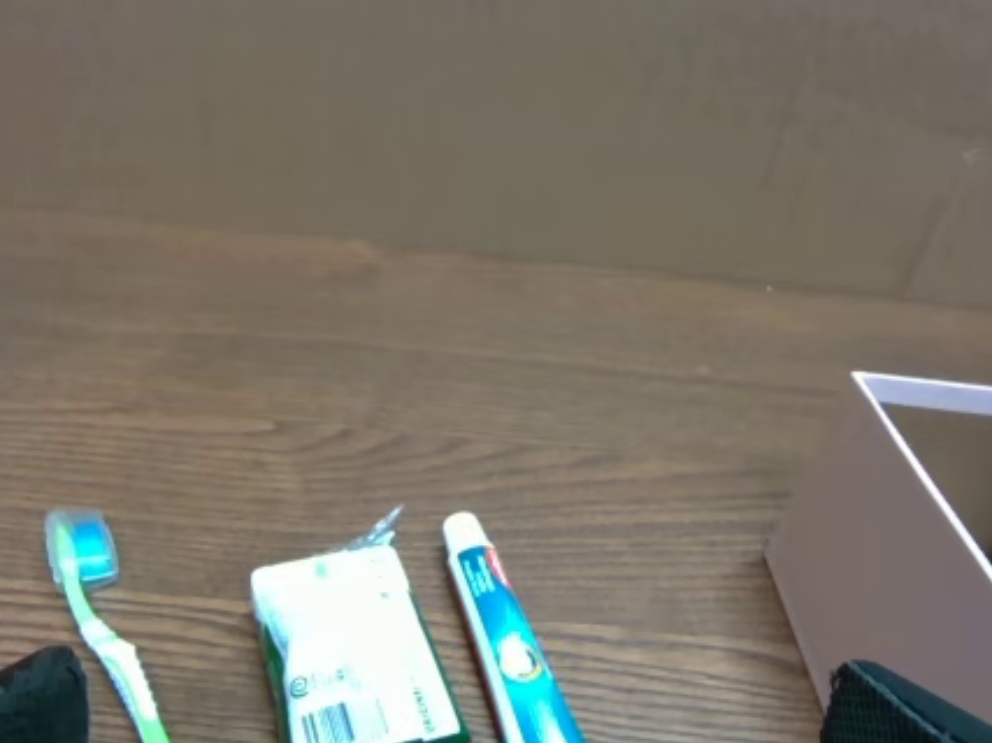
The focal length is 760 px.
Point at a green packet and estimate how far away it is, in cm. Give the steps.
Location: (356, 683)
Endpoints: (272, 693), (430, 643)
Apparent size = sqrt((430 - 272)^2 + (693 - 643)^2) = 166 px
True size: about 5.4 cm
Distance from the camera = focal length * true size / apparent size = 760 * 5.4 / 166 = 24.7 cm
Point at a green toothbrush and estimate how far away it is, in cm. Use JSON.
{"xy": [114, 662], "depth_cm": 26.3}
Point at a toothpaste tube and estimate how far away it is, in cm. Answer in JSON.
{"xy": [516, 674], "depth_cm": 26.6}
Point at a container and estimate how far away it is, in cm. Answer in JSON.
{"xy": [881, 607], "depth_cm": 25.4}
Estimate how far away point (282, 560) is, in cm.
32.0
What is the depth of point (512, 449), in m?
0.401
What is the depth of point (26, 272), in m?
0.500
